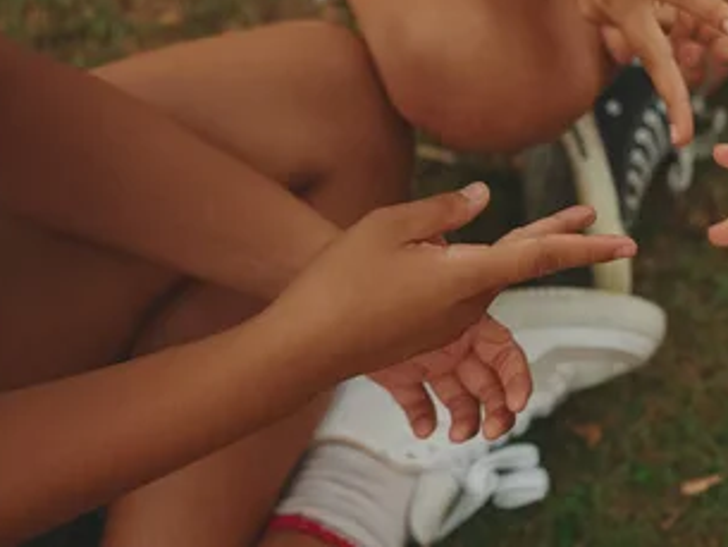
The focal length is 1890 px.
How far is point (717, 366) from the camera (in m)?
1.204
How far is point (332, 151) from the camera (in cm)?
108.6
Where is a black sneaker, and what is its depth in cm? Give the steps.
Position in the image: (614, 166)
Edges: (550, 283), (695, 99)
Apparent size = √((695 - 550)² + (283 - 99)²) = 234 px
Physical size ≈ 14.9 cm
Distance = focal length × physical size / apparent size = 1890 × 14.9 / 234 = 120.3 cm
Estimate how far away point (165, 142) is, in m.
1.002
